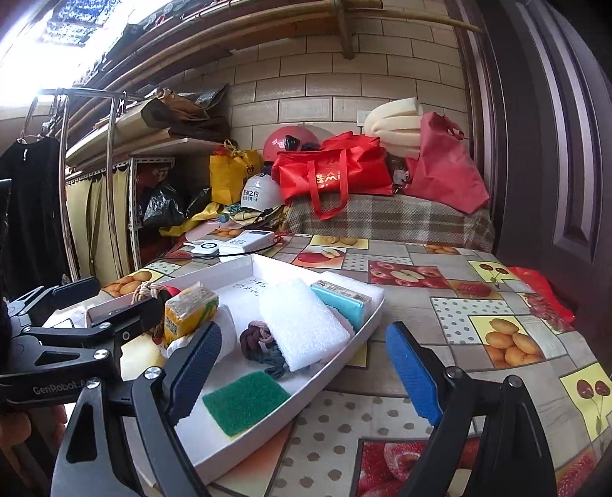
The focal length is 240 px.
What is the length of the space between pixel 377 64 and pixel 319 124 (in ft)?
1.503

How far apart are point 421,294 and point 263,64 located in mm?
1326

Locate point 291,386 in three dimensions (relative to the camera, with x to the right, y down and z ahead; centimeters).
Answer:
(-1.3, 12.3, 18.8)

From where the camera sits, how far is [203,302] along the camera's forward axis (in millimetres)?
199

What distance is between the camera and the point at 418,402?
69mm

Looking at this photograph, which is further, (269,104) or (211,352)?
(269,104)

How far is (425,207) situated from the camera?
0.688 m

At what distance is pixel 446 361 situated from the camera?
0.690 ft

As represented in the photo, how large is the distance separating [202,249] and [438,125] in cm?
82.2

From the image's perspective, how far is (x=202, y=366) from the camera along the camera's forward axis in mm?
85

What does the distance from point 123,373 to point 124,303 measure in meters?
0.133

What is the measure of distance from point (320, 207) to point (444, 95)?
2.888 ft

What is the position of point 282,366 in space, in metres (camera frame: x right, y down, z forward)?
(-0.022, 0.108, 0.200)

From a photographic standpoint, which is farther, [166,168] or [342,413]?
[166,168]

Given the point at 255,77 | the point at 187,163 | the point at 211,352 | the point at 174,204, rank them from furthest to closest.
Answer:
1. the point at 187,163
2. the point at 255,77
3. the point at 174,204
4. the point at 211,352

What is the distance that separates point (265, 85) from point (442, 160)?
37.56 inches

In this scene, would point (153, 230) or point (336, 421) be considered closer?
point (336, 421)

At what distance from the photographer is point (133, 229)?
2.969ft

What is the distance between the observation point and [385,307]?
0.329m

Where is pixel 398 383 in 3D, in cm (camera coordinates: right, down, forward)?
(9.0, 13.0, 19.1)

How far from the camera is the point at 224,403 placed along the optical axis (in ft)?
0.444

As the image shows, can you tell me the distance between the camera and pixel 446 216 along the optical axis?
0.660 meters

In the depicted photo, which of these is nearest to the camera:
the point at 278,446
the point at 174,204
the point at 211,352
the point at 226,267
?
the point at 211,352
